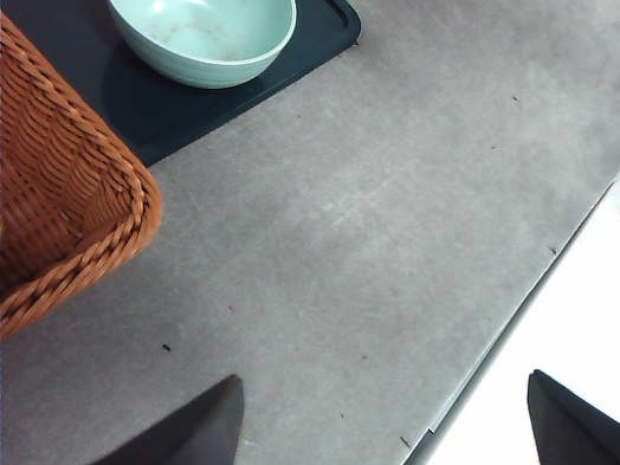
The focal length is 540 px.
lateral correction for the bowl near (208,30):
Left.
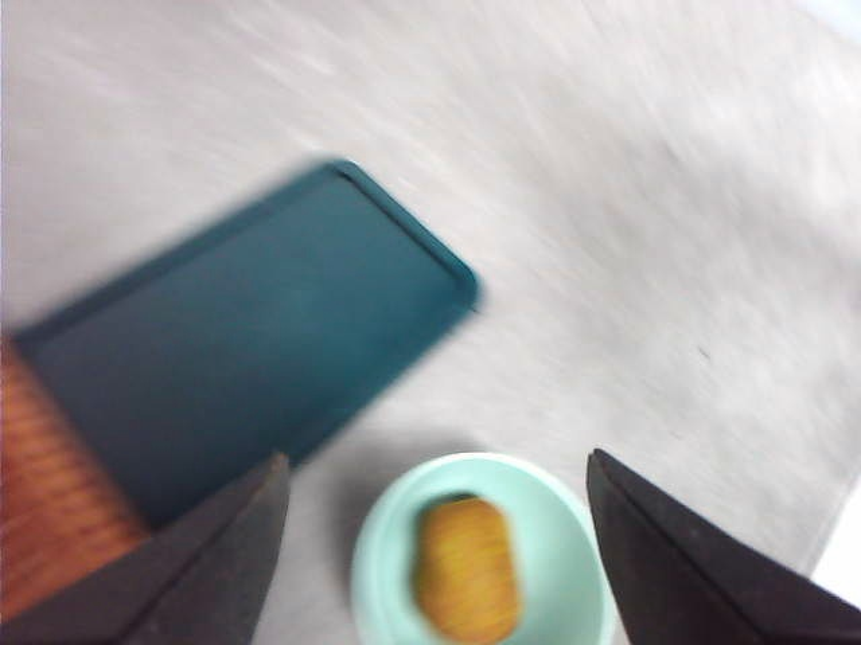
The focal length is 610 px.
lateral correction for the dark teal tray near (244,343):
Left.
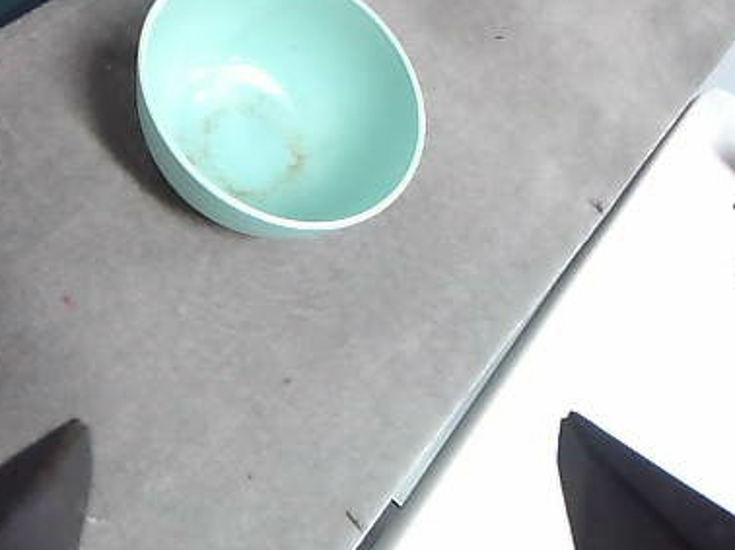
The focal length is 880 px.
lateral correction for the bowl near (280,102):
Left.
